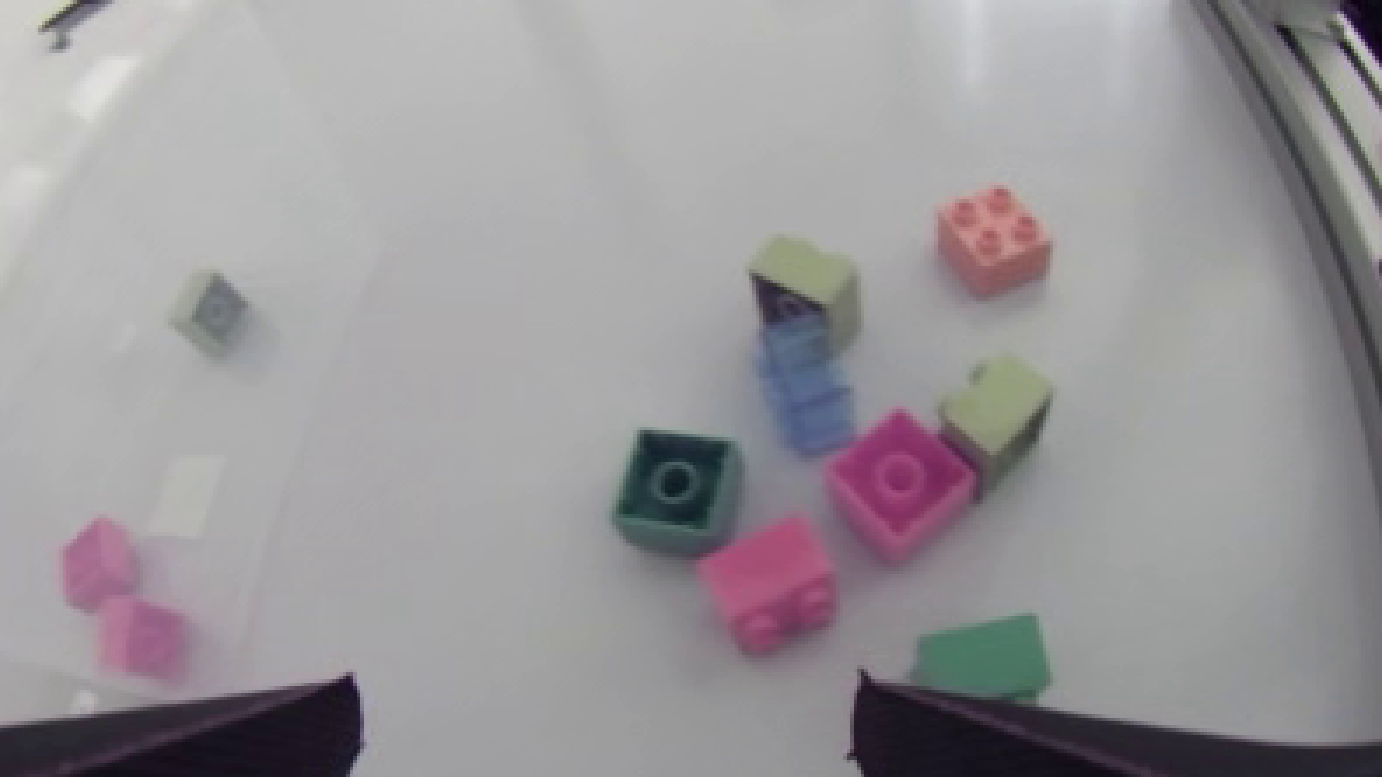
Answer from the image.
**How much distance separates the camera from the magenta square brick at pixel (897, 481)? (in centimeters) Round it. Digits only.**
22

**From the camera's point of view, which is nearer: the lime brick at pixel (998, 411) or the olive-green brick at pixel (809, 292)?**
lime brick

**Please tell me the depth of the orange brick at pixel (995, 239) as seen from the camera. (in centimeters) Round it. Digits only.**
24

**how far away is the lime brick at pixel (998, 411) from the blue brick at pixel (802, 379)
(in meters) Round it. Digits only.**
0.06

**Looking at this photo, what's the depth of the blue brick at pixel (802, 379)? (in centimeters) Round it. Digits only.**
22

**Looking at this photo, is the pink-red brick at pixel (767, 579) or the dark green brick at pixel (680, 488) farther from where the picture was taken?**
dark green brick

